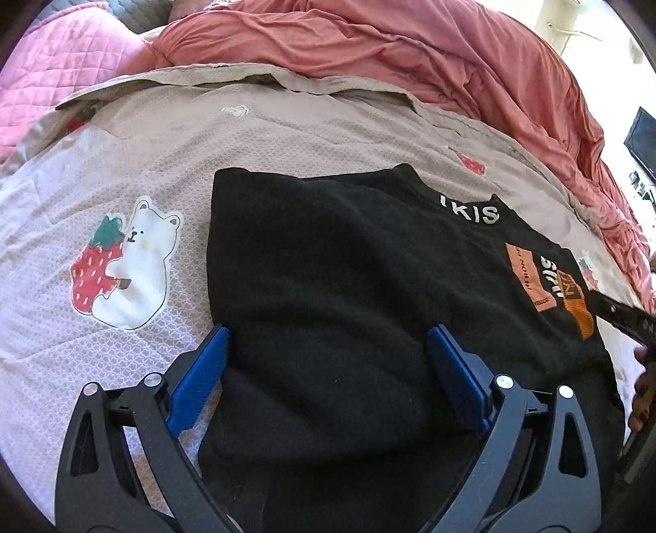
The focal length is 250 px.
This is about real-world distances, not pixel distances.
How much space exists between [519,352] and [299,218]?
0.481 ft

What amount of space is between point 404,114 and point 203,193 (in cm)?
34.4

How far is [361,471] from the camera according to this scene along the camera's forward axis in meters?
0.07

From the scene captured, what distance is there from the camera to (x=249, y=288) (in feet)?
0.36

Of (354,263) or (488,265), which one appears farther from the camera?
(488,265)

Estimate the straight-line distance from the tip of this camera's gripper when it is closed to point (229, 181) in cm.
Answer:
10.0

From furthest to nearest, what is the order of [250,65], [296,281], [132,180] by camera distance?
[250,65] > [132,180] > [296,281]

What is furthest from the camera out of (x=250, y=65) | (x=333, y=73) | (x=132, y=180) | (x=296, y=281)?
(x=333, y=73)

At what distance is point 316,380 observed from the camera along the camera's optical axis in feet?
0.28

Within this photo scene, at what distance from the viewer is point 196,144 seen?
7.50 inches

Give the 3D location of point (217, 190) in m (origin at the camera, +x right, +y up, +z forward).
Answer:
(-0.065, 0.042, 0.135)

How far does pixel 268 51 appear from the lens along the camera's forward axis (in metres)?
0.30

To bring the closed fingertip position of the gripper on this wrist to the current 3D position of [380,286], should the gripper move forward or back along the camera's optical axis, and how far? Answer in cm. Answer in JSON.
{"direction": "back", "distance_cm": 1.9}

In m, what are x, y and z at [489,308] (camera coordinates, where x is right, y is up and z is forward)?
(0.093, -0.027, 0.122)

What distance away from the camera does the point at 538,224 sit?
268mm

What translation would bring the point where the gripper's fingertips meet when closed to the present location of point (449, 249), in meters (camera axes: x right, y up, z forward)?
(0.079, 0.043, 0.019)

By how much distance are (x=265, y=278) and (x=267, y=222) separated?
0.03 m

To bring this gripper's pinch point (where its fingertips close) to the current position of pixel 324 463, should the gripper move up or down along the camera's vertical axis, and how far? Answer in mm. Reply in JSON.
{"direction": "down", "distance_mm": 40}

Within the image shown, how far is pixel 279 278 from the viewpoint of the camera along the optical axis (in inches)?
4.37

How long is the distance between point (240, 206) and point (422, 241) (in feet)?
0.34

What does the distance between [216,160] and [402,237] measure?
0.16 meters

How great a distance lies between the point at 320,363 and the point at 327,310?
22 millimetres

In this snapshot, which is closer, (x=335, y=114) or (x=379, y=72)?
(x=335, y=114)

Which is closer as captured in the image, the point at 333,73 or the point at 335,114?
the point at 335,114

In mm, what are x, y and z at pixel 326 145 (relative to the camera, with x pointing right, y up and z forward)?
(-1, 114, 229)

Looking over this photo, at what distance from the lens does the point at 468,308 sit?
118 mm

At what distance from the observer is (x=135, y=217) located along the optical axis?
0.13 meters
